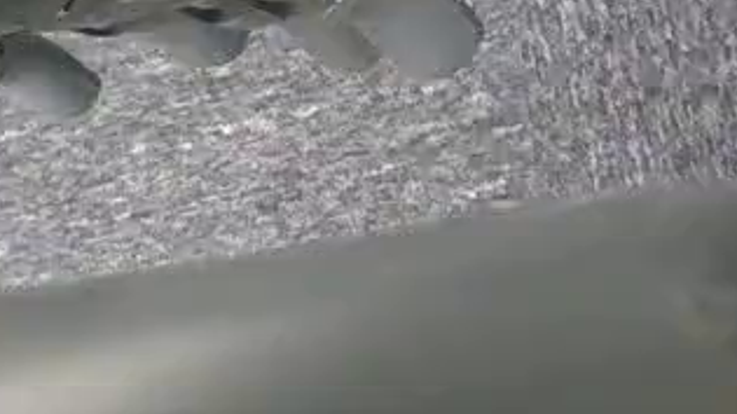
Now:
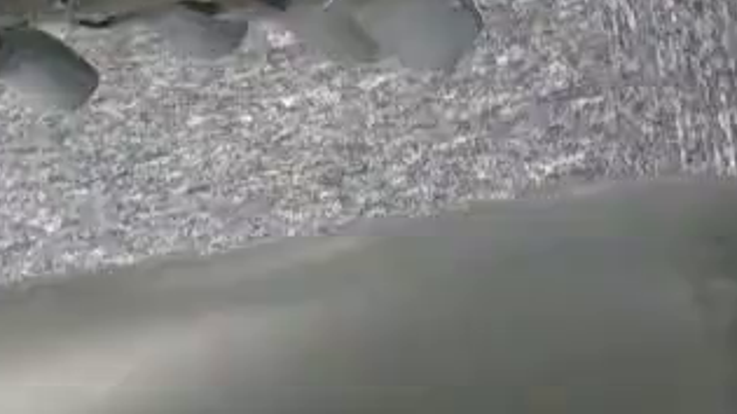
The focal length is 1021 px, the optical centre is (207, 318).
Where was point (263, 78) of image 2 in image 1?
[202, 107]
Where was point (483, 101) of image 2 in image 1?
[410, 129]
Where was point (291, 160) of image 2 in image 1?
[229, 186]
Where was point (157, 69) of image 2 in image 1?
[101, 97]
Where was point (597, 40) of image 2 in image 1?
[516, 72]
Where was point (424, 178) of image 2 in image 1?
[356, 204]
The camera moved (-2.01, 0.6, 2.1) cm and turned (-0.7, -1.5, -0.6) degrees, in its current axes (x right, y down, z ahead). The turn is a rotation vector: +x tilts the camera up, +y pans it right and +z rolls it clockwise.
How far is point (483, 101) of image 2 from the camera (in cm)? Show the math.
In image 1: (410, 129)
Lens distortion: small
Corrected for the turn = (410, 129) rotated by (0.7, 1.5, 0.6) degrees = (441, 117)
Shift in x = 441 − 483 = -42 px
Pixels from centre = 441 − 207 = 234 px
Depth = (focal length × move right − pixels from centre × move ahead) ÷ shift = (1021 × (-2.01) − 234 × 2.1) ÷ (-42) = (-2052.21 − 491.4) ÷ (-42) = -2543.61 ÷ (-42) = 60.6 cm
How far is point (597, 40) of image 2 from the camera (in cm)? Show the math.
In image 1: (516, 72)
Lens distortion: small
Corrected for the turn = (516, 72) rotated by (0.7, 1.5, 0.6) degrees = (549, 60)
Shift in x = 549 − 597 = -48 px
Pixels from centre = 549 − 207 = 342 px
Depth = (focal length × move right − pixels from centre × move ahead) ÷ shift = (1021 × (-2.01) − 342 × 2.1) ÷ (-48) = (-2052.21 − 718.2) ÷ (-48) = -2770.41 ÷ (-48) = 57.7 cm
